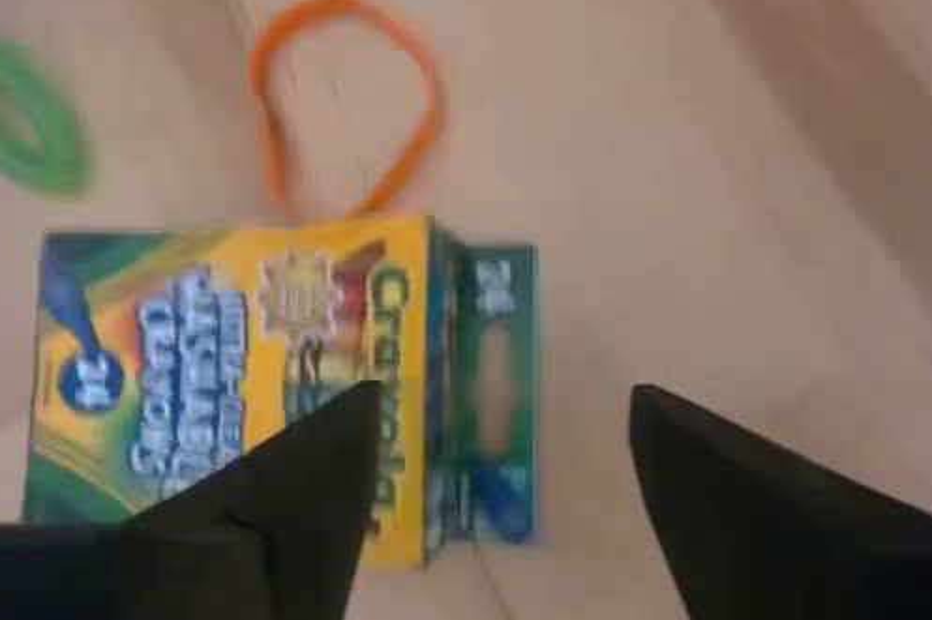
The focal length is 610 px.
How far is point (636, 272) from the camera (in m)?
0.143
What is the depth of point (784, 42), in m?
0.142
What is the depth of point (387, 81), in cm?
16.1
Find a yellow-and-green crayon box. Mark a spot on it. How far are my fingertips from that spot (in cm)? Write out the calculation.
Where the fingertips would meet: pixel (519, 406), depth ≈ 10.9 cm
Yellow-and-green crayon box: pixel (212, 326), depth ≈ 13.2 cm
Ahead = object depth - fingertip depth = 13.2 - 10.9 = 2.3 cm
Right of the fingertips ≈ -6.5 cm
Down from the fingertips ≈ -1.3 cm
Straight-line distance = √(ahead² + right² + down²) = √(2.3² + (-6.5)² + (-1.3)²) = 7.0 cm
